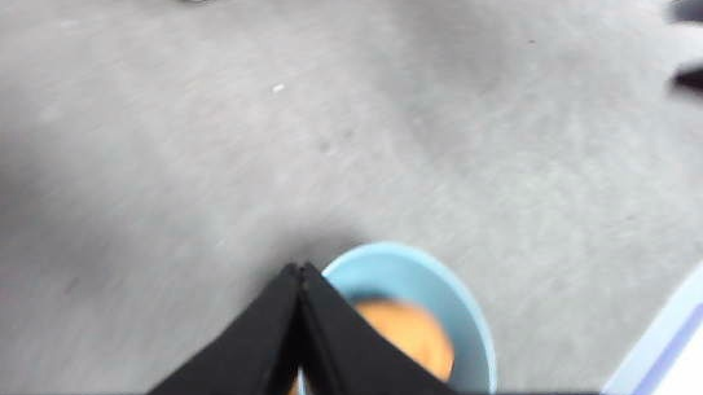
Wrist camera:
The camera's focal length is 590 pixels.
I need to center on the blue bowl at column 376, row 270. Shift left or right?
I'd say right.
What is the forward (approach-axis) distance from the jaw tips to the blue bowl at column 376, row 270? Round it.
Looks like 8 in.
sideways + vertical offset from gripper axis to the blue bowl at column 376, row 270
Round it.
It's 2 in right and 4 in down.
